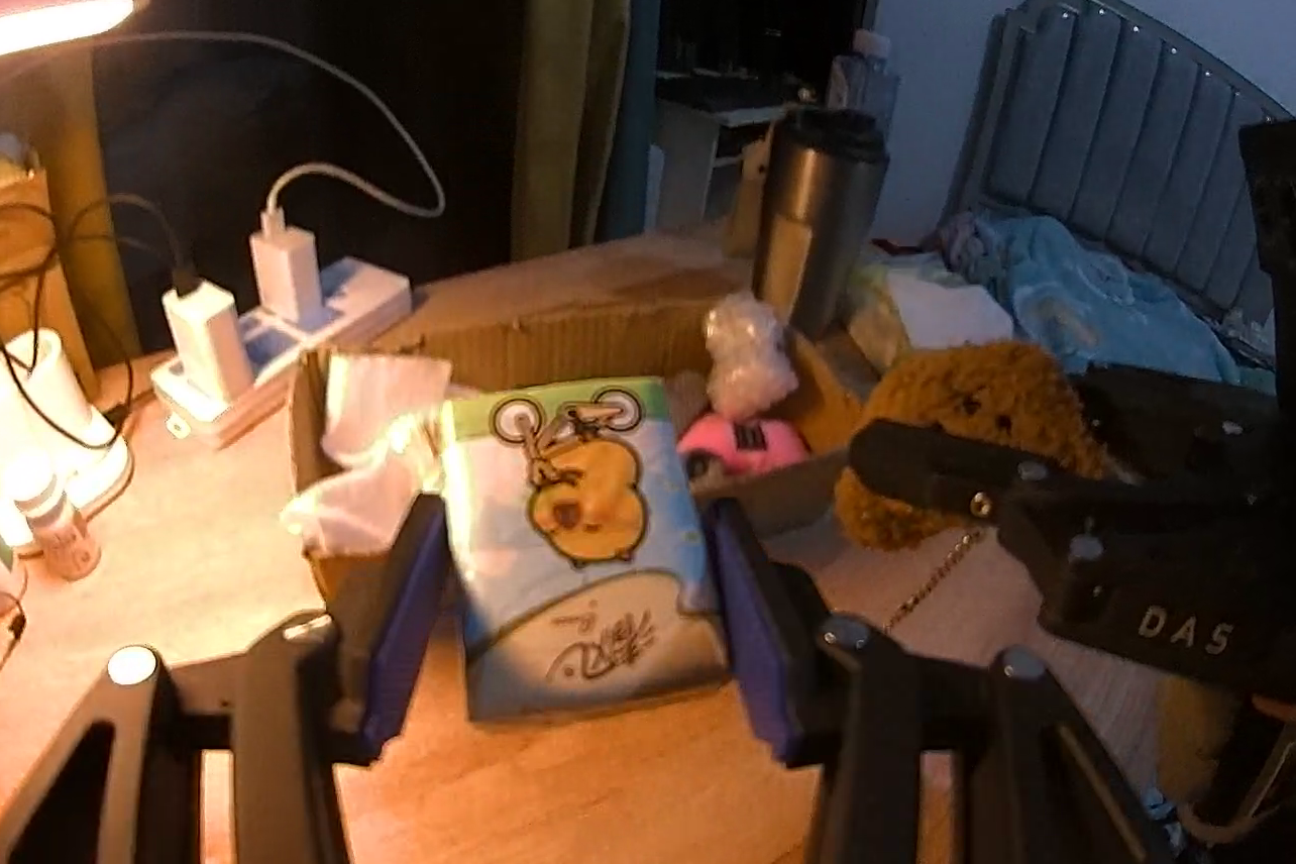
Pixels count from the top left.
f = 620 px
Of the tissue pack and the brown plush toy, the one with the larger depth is the brown plush toy.
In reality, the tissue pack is 44mm wide.
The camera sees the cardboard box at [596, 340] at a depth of 344mm.
